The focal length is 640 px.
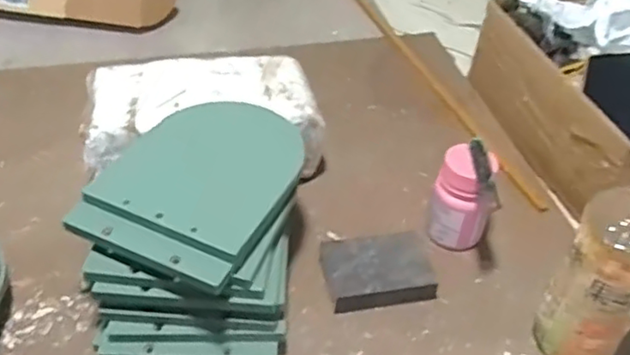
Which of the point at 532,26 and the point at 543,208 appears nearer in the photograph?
the point at 543,208

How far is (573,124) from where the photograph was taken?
0.71m

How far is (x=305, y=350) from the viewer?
0.56 meters

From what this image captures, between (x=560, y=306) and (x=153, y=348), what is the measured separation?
0.34 metres

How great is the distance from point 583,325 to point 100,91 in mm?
501

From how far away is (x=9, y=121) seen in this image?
2.673ft

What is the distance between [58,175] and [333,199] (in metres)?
0.32

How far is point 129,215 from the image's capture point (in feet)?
1.67

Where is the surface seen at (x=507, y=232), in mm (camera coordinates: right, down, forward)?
(205, 59, 683)

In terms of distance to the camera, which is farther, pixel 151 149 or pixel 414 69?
pixel 414 69

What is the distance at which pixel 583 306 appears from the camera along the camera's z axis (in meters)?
0.51

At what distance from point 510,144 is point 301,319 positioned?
37.4 cm

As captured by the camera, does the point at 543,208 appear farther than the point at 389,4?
No

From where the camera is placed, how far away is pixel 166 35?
0.92 m

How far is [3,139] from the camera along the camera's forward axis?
2.549 feet

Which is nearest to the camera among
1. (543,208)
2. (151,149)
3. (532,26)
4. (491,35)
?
(151,149)

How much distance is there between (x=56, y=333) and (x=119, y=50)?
46.4 centimetres

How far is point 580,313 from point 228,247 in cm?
28.5

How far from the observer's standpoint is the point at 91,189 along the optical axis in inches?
20.55

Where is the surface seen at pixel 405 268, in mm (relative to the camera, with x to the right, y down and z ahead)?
(84, 85, 599)

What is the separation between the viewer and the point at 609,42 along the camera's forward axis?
2.617 feet

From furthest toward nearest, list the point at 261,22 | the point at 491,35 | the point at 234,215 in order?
the point at 261,22 > the point at 491,35 > the point at 234,215

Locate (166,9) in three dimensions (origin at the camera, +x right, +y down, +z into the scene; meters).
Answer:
(-0.220, -0.250, 0.943)
